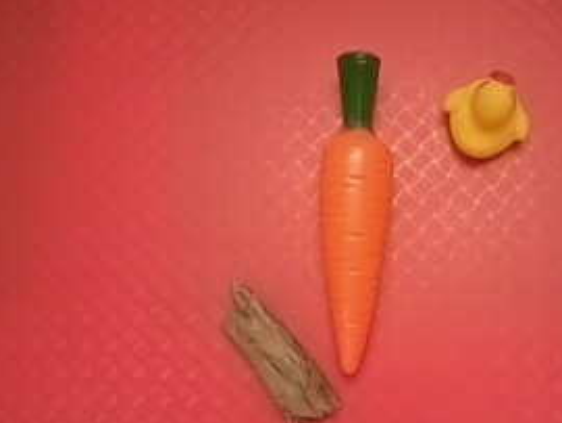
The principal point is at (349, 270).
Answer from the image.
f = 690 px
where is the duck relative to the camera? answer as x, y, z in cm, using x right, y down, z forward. (5.6, -6.3, 28.0)
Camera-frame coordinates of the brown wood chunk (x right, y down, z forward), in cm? (-2.8, 3.4, 28.1)
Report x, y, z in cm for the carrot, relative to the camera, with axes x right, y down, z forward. (0.3, -2.1, 27.6)
